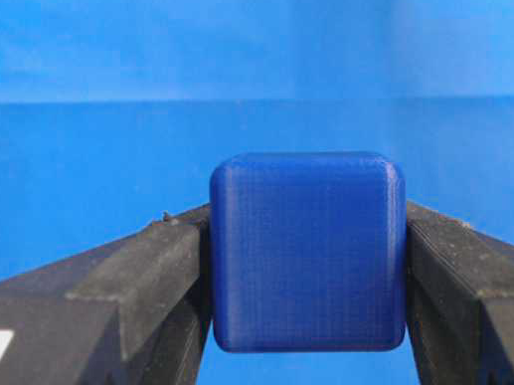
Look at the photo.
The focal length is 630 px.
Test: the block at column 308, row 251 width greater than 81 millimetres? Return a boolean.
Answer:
False
